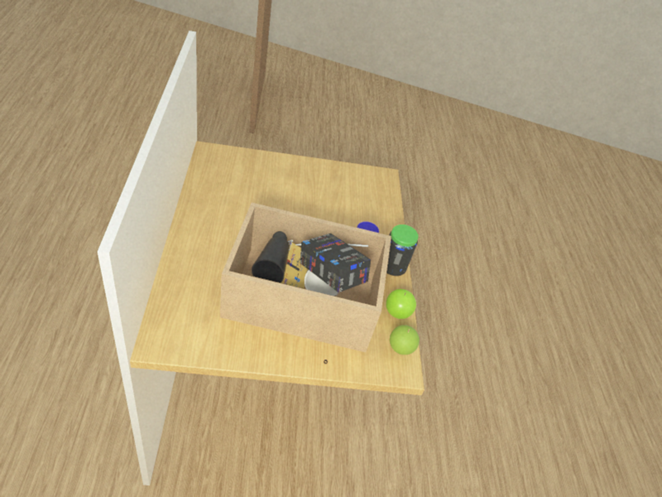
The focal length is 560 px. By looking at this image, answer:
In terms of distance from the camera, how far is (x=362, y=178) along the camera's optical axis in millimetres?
1895

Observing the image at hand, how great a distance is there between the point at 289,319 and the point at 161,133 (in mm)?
541

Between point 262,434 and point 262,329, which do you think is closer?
point 262,329

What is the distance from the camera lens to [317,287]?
1427 millimetres

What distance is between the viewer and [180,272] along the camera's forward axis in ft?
4.873

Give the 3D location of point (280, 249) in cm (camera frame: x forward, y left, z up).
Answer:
(136.1, 12.5, -0.3)

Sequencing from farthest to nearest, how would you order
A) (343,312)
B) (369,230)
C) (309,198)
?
(309,198)
(369,230)
(343,312)

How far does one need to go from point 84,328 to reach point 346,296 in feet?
3.899

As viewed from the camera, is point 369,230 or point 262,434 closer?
point 369,230

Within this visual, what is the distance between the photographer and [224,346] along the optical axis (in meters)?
1.352

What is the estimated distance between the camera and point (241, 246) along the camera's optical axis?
4.569ft

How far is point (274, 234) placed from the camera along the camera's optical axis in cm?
146.5

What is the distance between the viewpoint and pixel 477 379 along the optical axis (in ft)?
7.509

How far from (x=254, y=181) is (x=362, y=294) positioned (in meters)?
0.540

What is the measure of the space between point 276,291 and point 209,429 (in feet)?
2.945

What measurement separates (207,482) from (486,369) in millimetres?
1202

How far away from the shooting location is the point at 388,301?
1.473m

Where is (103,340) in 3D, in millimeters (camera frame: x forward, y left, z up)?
(2127, 872, -350)

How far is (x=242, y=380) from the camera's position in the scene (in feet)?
6.914

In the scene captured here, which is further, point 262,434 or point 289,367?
point 262,434

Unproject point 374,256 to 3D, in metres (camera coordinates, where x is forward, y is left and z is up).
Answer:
(1.516, -0.118, -0.021)

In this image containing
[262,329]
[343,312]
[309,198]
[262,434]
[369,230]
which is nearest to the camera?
[343,312]

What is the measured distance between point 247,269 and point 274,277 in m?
0.177
